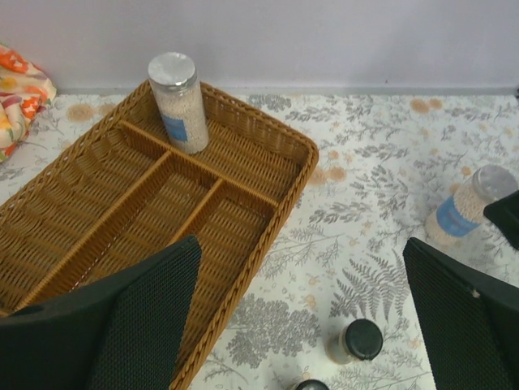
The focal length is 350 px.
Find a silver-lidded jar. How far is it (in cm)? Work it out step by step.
Position in the image: (173, 81)
Endpoints: (159, 108), (202, 97)
Span in the image = sqrt((202 - 159)**2 + (108 - 97)**2) = 44 px
Actual span ~ 5.7 cm
Depth = focal length * actual span / span in the image = 350 * 5.7 / 44 = 45.3 cm
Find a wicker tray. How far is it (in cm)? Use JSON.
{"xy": [37, 245], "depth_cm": 43.4}
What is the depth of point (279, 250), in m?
0.503
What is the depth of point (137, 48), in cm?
54.7
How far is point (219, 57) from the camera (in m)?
0.593
